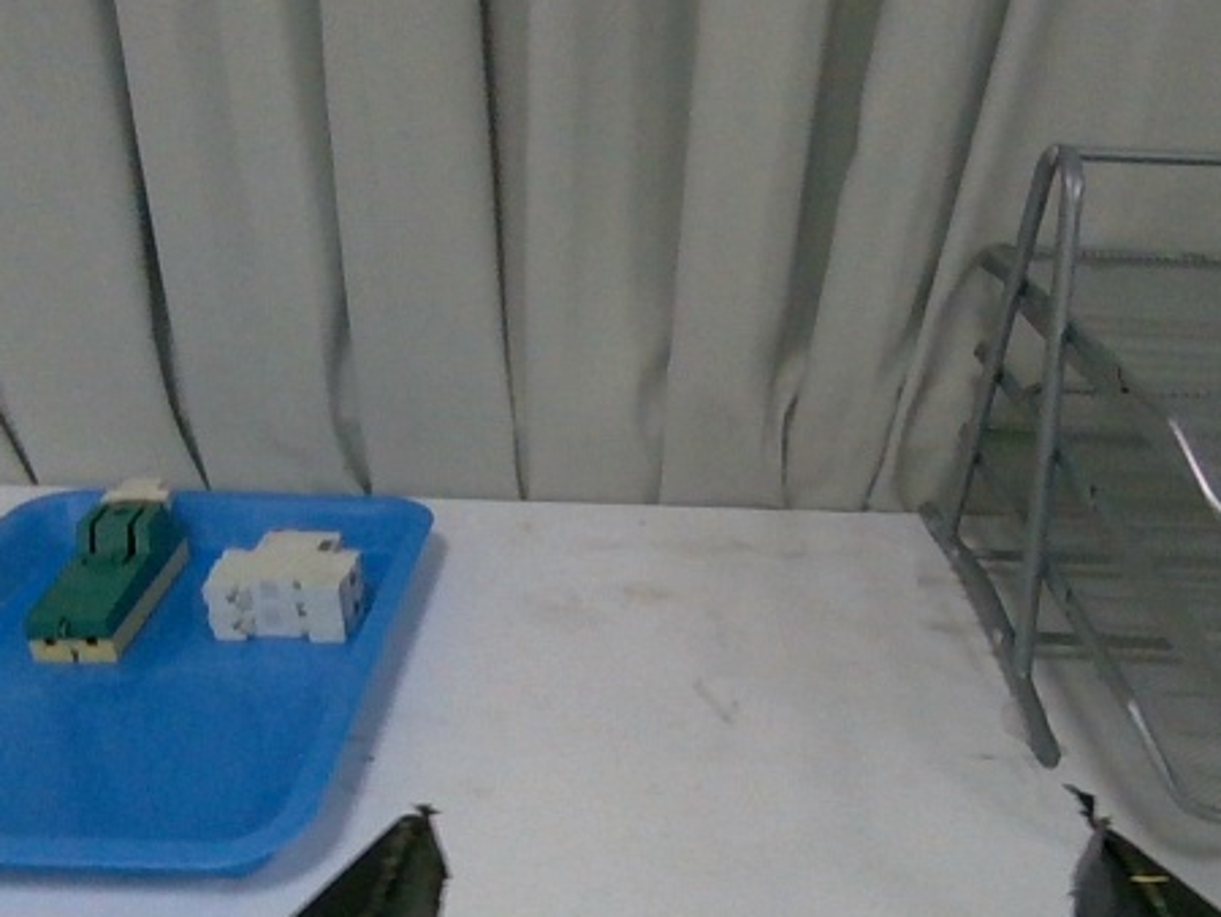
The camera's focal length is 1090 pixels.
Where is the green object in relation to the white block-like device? The green object is to the left of the white block-like device.
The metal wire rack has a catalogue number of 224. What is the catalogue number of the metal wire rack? 224
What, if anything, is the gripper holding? The gripper is not holding anything.
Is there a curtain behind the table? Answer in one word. Yes
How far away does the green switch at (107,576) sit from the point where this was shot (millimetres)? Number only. 581
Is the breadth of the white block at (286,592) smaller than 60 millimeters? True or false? false
